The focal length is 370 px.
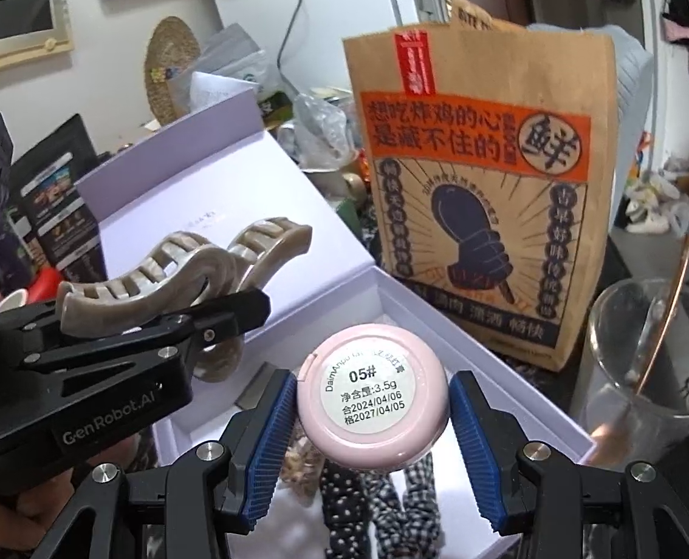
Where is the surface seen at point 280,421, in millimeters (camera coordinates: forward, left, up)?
(98, 18, -39)

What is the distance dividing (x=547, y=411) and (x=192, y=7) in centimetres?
118.4

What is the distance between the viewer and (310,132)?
0.437 metres

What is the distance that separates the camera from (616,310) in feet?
0.521

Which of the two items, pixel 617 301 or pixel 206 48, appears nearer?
pixel 617 301

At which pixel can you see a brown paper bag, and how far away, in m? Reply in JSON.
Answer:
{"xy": [479, 217], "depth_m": 0.217}

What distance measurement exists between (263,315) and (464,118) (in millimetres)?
146

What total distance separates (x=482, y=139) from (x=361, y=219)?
0.283 metres

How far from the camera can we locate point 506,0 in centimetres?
258.3

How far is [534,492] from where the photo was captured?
6.1 centimetres

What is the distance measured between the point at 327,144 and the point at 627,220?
157.2cm

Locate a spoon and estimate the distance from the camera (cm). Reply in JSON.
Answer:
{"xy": [670, 311], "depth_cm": 14.4}

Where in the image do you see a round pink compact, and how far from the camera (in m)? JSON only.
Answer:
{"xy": [373, 396], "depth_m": 0.108}

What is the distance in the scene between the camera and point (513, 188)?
0.188 meters

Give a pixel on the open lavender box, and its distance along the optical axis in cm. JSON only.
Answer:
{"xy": [534, 411], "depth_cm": 19.0}

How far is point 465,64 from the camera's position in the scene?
0.159 metres

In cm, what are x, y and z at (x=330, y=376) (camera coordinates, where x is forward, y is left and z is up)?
(11.5, 0.5, -3.1)

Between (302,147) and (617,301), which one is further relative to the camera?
(302,147)

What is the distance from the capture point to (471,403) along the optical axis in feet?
0.304

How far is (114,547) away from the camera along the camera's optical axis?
0.046 meters

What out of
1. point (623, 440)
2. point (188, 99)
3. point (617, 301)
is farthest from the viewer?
point (188, 99)
